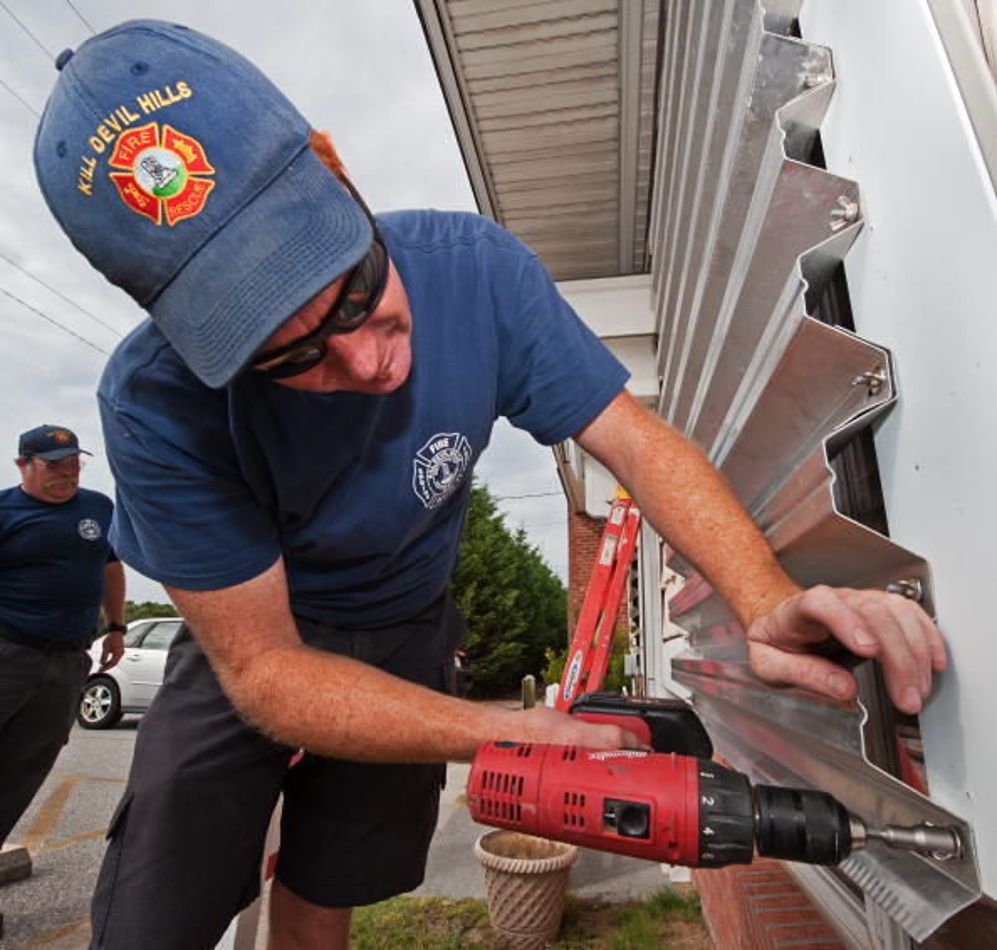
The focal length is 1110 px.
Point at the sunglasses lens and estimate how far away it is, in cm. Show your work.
Pixel: (363, 291)
Edges: (343, 331), (383, 245)
Apparent size = √((383 - 343)² + (331 - 245)²) = 95 px
True size ≈ 6.9 cm
Distance = focal length · true size / apparent size = 1110 · 6.9 / 95 = 80.6 cm
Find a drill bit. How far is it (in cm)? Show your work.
Pixel: (910, 838)
Edges: (851, 829), (960, 845)
Apparent size = √((960 - 851)² + (845 - 829)²) = 110 px
True size ≈ 5.9 cm
Distance = focal length · true size / apparent size = 1110 · 5.9 / 110 = 59.5 cm
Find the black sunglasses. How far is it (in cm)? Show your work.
Pixel: (336, 314)
Edges: (282, 378), (383, 242)
Apparent size = √((383 - 282)² + (378 - 242)²) = 169 px
True size ≈ 12.2 cm
Distance = focal length · true size / apparent size = 1110 · 12.2 / 169 = 80.1 cm
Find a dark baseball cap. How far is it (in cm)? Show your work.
Pixel: (192, 188)
Edges: (84, 44), (289, 316)
Apparent size = √((289 - 84)² + (316 - 44)²) = 341 px
True size ≈ 22.9 cm
Distance = focal length · true size / apparent size = 1110 · 22.9 / 341 = 74.5 cm
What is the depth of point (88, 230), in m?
0.76
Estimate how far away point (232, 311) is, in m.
0.75
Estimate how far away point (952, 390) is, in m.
0.55
